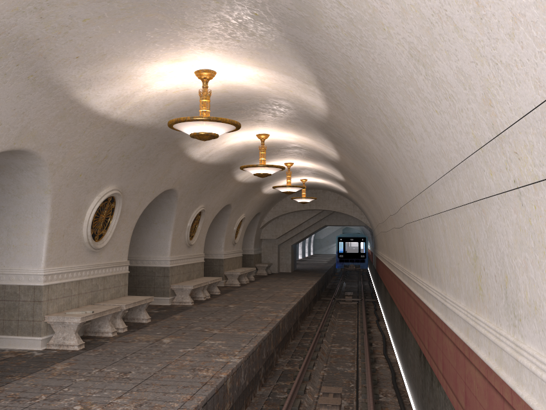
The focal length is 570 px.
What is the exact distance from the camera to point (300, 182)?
23206 mm

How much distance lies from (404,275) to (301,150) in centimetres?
524

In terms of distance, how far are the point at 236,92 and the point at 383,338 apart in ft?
30.5

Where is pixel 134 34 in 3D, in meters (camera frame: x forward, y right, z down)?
(6.25, -1.54, -1.89)

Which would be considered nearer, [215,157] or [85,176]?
[85,176]

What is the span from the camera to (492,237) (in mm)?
3209

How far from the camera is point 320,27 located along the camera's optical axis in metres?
4.58

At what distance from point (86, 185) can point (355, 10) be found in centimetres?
684

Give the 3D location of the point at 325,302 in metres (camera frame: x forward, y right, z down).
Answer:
(24.73, 2.26, 4.20)

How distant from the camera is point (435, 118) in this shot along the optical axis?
361 centimetres

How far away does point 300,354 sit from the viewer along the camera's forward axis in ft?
45.0

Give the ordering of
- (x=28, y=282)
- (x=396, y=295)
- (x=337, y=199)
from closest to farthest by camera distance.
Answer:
1. (x=28, y=282)
2. (x=396, y=295)
3. (x=337, y=199)

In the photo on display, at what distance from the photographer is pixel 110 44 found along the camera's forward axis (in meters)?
6.38

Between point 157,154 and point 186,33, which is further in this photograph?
point 157,154

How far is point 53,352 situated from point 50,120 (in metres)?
3.52

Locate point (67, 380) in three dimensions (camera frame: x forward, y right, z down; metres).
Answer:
(6.86, -2.48, 2.12)

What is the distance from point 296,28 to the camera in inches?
199

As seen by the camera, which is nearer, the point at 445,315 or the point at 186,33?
the point at 445,315

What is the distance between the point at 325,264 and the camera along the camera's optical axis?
38.0 m

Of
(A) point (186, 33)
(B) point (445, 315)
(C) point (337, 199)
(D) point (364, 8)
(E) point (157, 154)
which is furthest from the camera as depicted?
(C) point (337, 199)

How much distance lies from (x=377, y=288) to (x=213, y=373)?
22345 millimetres

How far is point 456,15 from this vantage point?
2.32 m

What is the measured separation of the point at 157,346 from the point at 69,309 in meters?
1.73
